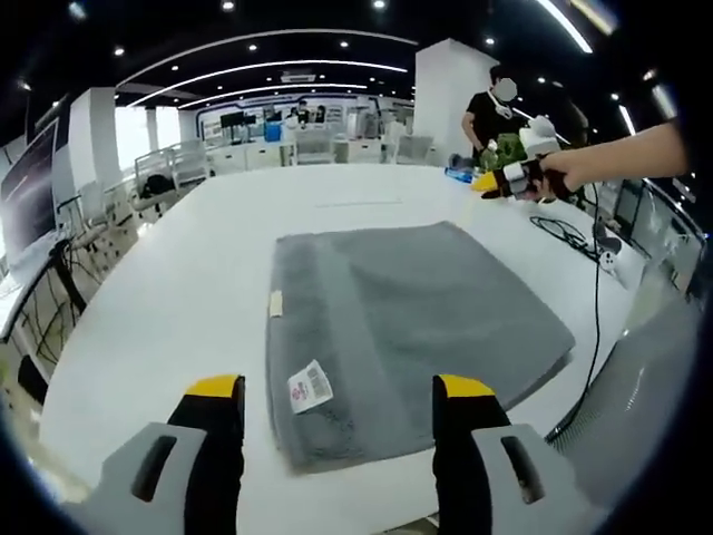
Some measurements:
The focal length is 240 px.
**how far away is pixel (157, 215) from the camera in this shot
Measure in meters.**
Looks like 1.92 m.

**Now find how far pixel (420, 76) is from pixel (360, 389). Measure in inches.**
It comes to 180 in.

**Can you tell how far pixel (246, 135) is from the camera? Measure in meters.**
4.68 m from the camera.

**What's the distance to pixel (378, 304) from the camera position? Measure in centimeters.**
I'd say 27 cm.

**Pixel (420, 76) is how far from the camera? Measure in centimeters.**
Pixel (420, 76) sits about 290 cm away.

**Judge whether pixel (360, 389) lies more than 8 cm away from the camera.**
Yes

